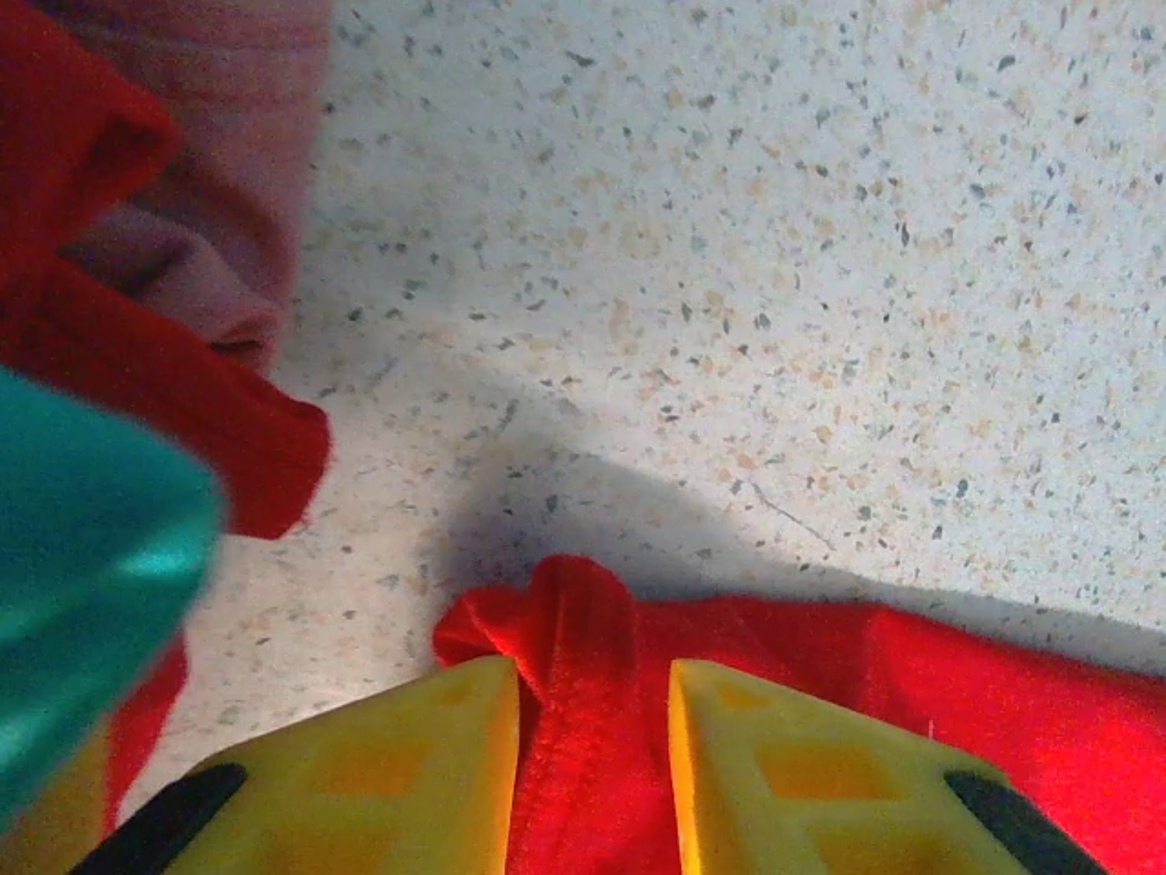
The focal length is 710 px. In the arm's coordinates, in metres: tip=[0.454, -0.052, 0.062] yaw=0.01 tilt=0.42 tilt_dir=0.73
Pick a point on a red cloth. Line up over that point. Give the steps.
Red cloth: pixel (580, 620)
Going straight down, the gripper lands at: (544, 613)
Gap right in the picture: about 0.006 m
Gap up in the picture: about -0.002 m
Picture right, in the arm's axes = (cos(yaw), sin(yaw)) = (cos(0.01), sin(0.01)) = (1.000, 0.010)
Picture up, in the arm's axes = (-sin(yaw), cos(yaw)) = (-0.010, 1.000)
Move = gap right * picture right + gap up * picture up = 0.006 * (1.000, 0.010) + (-0.002) * (-0.010, 1.000) = (0.006, -0.002) m
Goal = tip + move = (0.454, -0.052) + (0.006, -0.002) = (0.460, -0.054) m
Distance to move = sqrt(0.006^2 + (-0.002)^2) = 0.006 m
Lined up already (within 0.02 m)? 0.006 < 0.02, so yes
